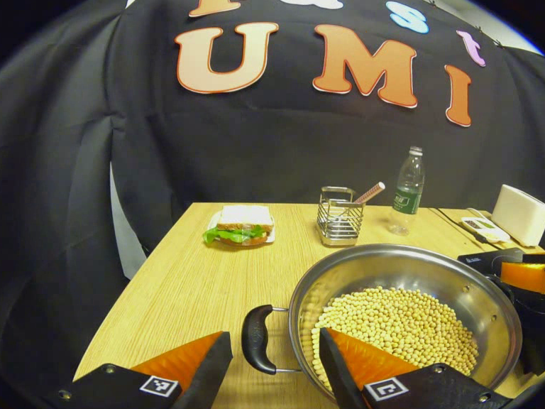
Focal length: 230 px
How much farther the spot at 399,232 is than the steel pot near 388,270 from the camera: 19.6 centimetres.
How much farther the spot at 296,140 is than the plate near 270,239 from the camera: 24.3 centimetres.
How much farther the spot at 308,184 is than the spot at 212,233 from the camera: 34.4 centimetres.
